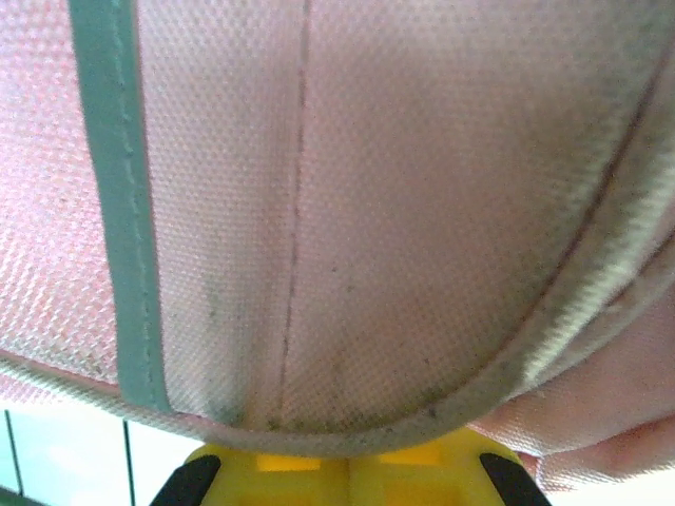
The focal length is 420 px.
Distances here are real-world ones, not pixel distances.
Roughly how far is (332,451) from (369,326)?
0.064 ft

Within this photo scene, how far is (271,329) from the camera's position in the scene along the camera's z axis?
6.8 cm

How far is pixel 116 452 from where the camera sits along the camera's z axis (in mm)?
249

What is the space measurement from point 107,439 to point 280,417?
235 millimetres

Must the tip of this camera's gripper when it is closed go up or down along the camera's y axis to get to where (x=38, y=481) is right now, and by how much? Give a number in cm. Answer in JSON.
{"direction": "down", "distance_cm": 11.9}

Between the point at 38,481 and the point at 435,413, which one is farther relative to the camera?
the point at 38,481

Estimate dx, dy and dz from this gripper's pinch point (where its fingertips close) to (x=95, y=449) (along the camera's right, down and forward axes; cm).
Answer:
(-15.1, 8.4, 16.1)

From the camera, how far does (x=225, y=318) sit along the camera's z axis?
0.224ft

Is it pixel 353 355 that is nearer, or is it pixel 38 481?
pixel 353 355

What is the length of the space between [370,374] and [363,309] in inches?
0.42

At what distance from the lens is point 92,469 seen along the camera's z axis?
261mm

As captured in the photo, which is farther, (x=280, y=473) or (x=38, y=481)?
(x=38, y=481)

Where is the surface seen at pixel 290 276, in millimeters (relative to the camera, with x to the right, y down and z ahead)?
(-7, 3, 64)

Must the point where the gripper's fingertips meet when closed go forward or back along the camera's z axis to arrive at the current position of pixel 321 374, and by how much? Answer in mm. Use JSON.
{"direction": "back", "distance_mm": 26}

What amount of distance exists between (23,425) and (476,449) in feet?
1.047

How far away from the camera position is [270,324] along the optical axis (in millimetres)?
67

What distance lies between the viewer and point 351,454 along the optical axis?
0.203 feet

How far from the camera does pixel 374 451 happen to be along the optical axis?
0.202 ft

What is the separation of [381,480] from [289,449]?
0.051 ft

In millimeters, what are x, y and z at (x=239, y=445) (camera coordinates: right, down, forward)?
(-15, 30, 66)

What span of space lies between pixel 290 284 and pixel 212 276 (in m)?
0.013

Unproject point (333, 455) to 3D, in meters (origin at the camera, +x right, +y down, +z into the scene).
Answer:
(-0.001, 0.030, 0.062)

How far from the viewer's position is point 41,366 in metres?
0.081

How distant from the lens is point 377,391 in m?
0.065

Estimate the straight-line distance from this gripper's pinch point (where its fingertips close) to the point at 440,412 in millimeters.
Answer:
38
